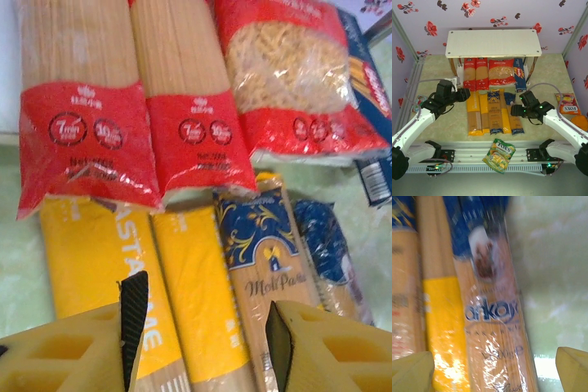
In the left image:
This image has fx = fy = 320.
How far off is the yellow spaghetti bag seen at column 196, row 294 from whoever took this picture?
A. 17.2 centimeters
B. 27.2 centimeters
B.
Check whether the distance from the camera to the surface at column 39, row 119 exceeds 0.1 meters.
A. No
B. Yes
B.
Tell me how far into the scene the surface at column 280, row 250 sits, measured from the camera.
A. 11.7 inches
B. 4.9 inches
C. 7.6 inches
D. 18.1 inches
A.
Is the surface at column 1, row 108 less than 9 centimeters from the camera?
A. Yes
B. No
B.
